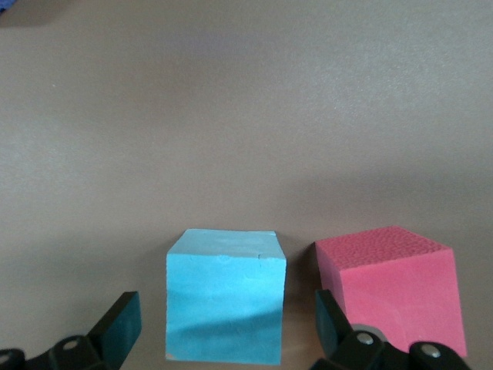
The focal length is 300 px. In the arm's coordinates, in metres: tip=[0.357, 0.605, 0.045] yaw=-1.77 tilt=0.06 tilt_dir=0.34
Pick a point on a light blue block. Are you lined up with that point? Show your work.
Light blue block: pixel (225, 275)
Going straight down, the gripper lands at: (228, 294)
Offset right in the picture ≈ -0.001 m
Offset up in the picture ≈ 0.015 m
Picture right, in the arm's axes = (cos(yaw), sin(yaw)) = (cos(-1.77), sin(-1.77)) = (-0.198, -0.980)
Picture up, in the arm's axes = (-sin(yaw), cos(yaw)) = (0.980, -0.198)
Move = offset right · picture right + offset up · picture up = -0.001 · (-0.198, -0.980) + 0.015 · (0.980, -0.198) = (0.015, -0.002) m
Target = tip + move = (0.357, 0.605) + (0.015, -0.002) = (0.372, 0.603) m
Length of the move = √(0.015² + (-0.002)²) = 0.015 m
Lined up (within 0.02 m)? 0.015 < 0.02, so yes
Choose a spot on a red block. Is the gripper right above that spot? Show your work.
Red block: pixel (390, 277)
Going straight down, the gripper lands at: (228, 294)
Offset right in the picture ≈ 0.085 m
Offset up in the picture ≈ 0.012 m
Picture right, in the arm's axes = (cos(yaw), sin(yaw)) = (cos(-1.77), sin(-1.77)) = (-0.198, -0.980)
Picture up, in the arm's axes = (-sin(yaw), cos(yaw)) = (0.980, -0.198)
Move = offset right · picture right + offset up · picture up = 0.085 · (-0.198, -0.980) + 0.012 · (0.980, -0.198) = (-0.005, -0.086) m
Target = tip + move = (0.357, 0.605) + (-0.005, -0.086) = (0.352, 0.519) m
Length of the move = √((-0.005)² + (-0.086)²) = 0.086 m
Lined up (within 0.02 m)? 0.086 ≥ 0.02, so no
